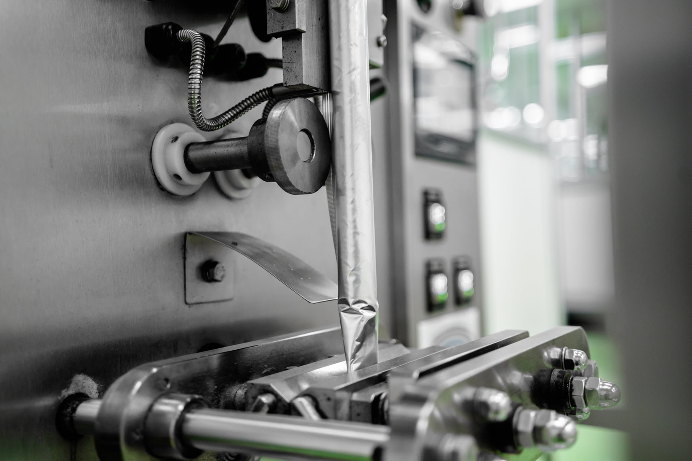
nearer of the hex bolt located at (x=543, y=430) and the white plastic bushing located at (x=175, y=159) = hex bolt
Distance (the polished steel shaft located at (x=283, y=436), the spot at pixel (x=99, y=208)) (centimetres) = 18.2
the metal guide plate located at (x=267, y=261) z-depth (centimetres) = 45.5
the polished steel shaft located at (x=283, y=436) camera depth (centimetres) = 33.5
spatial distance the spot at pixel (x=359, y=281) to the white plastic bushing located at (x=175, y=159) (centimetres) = 13.2
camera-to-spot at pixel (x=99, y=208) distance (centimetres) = 44.5
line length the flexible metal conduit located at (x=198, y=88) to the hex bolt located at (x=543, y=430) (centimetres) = 24.2
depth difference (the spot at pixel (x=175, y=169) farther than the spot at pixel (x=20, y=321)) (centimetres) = 6.4
